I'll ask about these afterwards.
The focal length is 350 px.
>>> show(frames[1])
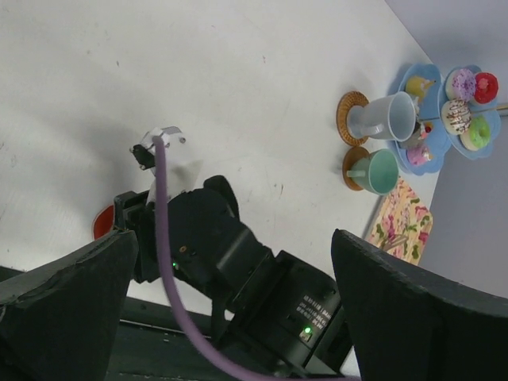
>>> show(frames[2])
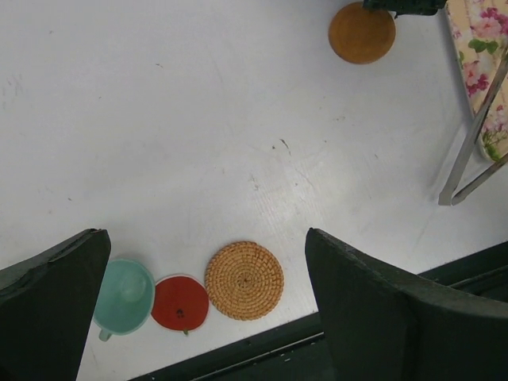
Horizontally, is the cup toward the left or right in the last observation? Left
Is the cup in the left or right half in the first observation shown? Right
